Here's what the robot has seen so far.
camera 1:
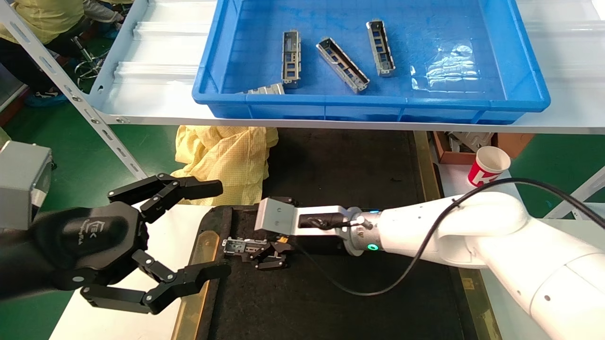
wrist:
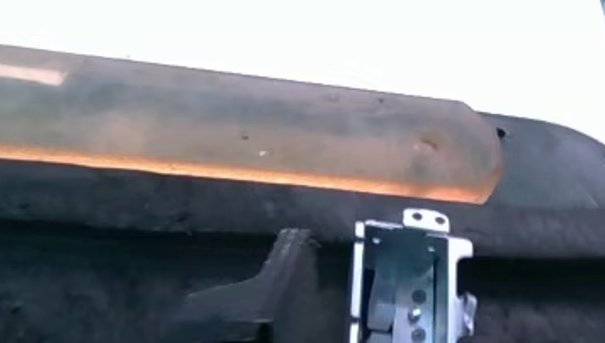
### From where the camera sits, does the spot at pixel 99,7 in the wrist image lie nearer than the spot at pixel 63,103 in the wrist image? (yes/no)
no

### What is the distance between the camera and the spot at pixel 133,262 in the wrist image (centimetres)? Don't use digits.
twenty-two centimetres

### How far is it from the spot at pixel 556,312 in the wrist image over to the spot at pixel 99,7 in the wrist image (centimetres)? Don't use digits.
twenty-one centimetres

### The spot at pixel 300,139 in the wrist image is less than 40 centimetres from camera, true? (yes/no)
yes

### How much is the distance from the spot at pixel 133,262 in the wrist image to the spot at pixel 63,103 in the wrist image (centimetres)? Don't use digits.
six centimetres

